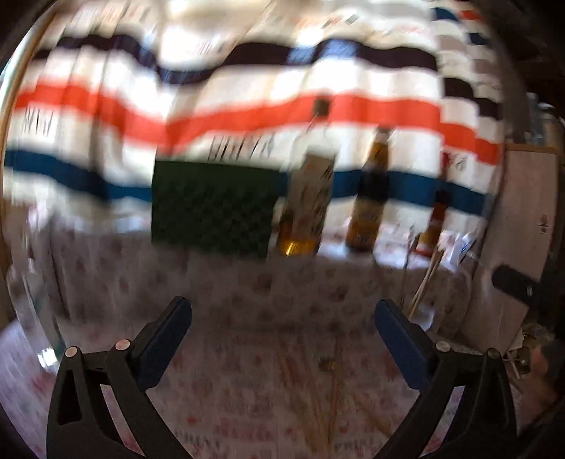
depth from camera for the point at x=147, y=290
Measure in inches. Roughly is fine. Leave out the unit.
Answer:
12
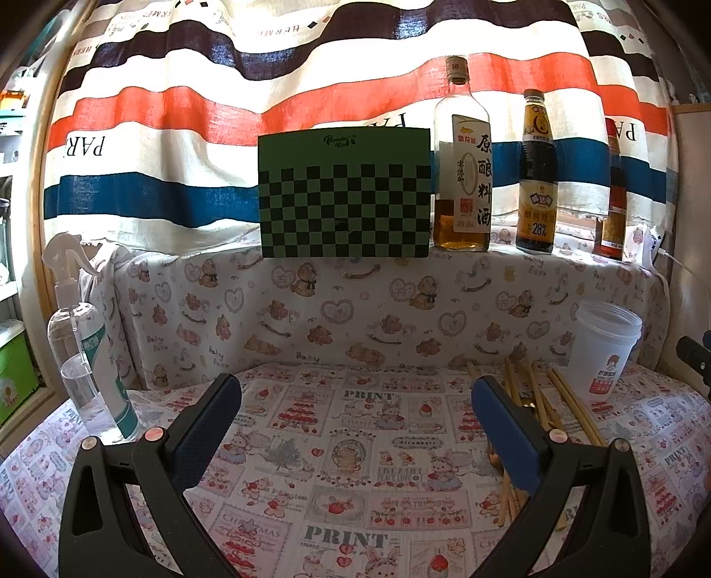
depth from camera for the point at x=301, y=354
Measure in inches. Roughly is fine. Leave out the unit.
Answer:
13
